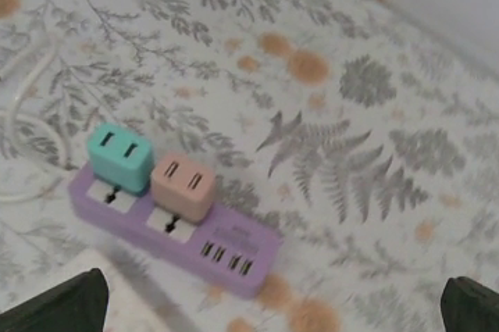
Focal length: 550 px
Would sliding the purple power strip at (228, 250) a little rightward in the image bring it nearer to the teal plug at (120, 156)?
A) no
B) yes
A
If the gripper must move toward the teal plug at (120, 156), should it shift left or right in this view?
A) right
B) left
B
